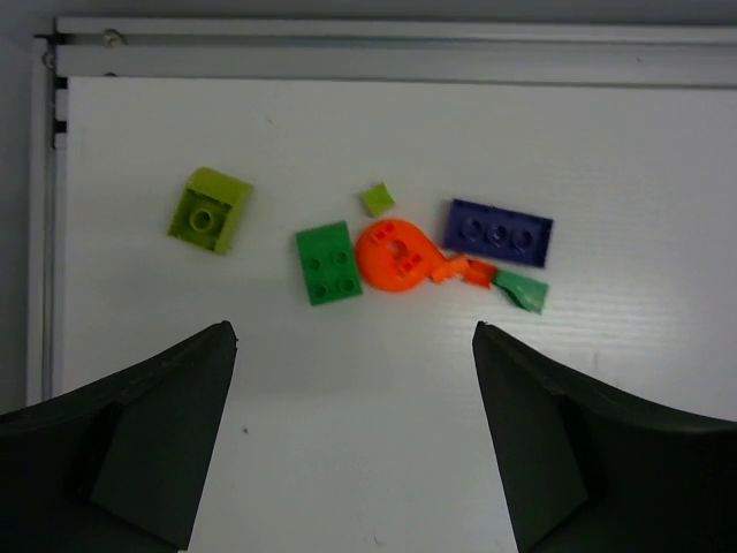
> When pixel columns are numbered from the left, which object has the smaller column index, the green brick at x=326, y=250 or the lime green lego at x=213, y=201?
the lime green lego
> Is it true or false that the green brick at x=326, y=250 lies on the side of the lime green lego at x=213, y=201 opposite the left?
true
